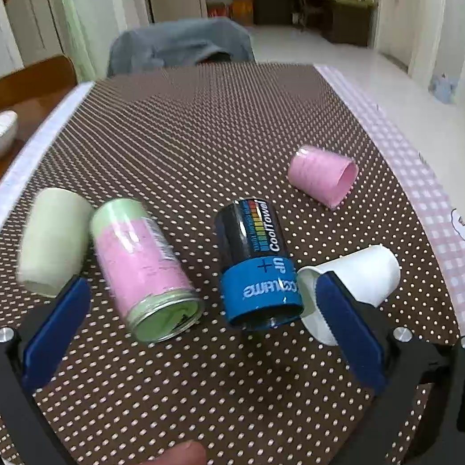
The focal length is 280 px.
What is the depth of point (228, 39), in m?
0.820
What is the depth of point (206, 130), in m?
0.449
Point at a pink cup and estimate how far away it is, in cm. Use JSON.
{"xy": [322, 176], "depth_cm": 28.9}
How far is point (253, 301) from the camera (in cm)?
18.8
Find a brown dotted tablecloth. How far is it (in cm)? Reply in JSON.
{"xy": [199, 140], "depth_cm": 43.1}
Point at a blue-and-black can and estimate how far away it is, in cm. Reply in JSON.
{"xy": [255, 263], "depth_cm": 20.7}
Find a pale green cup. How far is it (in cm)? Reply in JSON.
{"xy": [51, 241], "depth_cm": 24.4}
